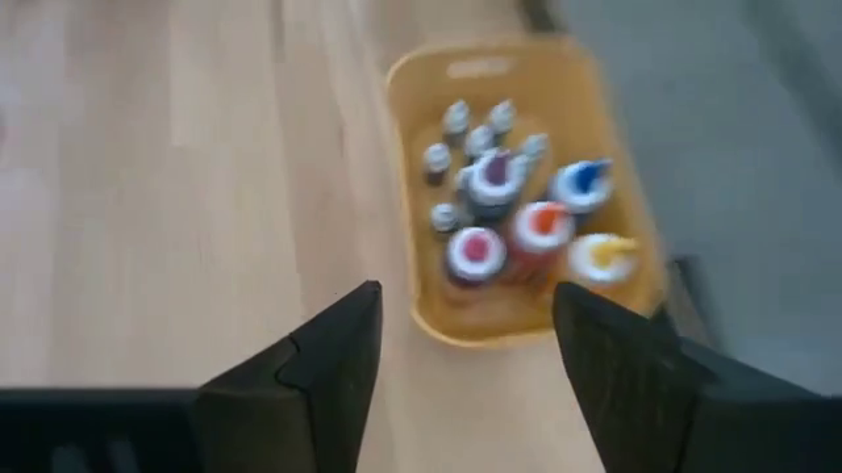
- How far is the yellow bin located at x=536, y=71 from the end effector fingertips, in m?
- 0.25 m
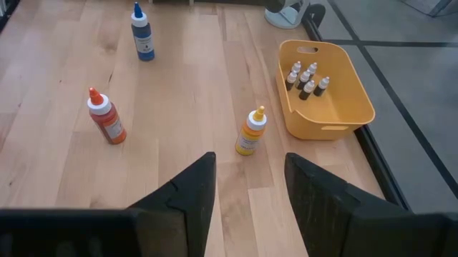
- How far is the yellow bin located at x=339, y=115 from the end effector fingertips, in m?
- 0.43 m
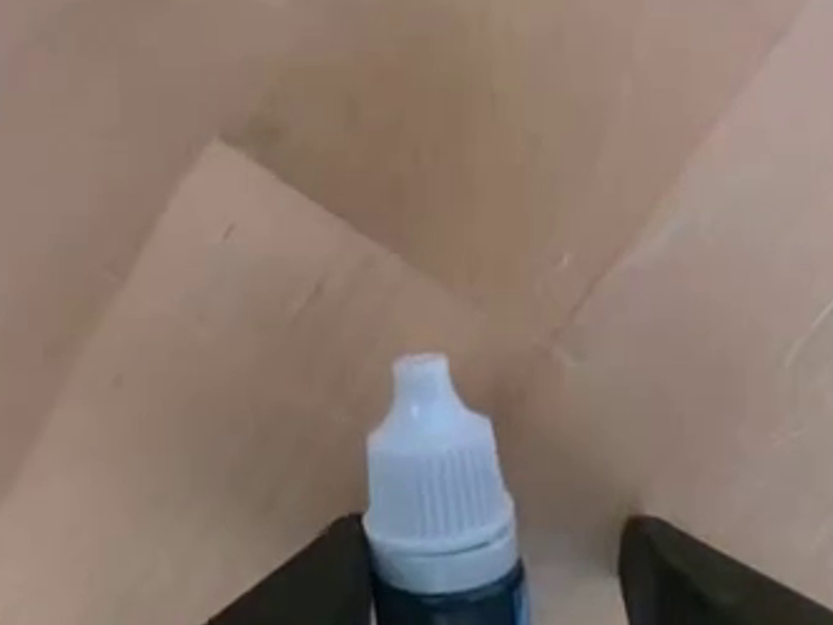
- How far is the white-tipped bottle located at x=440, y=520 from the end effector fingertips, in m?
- 0.02 m
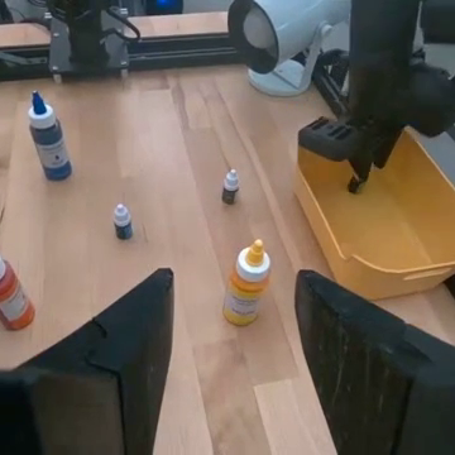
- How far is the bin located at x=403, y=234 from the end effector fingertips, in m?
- 0.44 m
